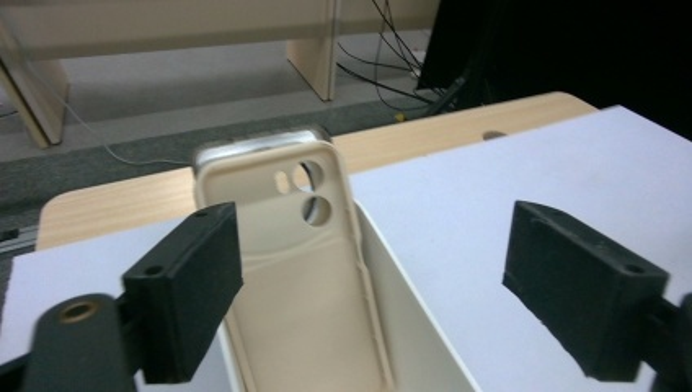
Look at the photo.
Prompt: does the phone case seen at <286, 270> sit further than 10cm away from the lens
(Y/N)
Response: Y

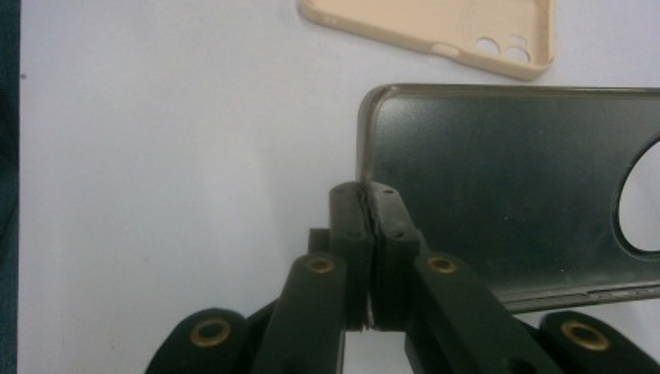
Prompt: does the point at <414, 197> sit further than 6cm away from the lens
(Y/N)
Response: Y

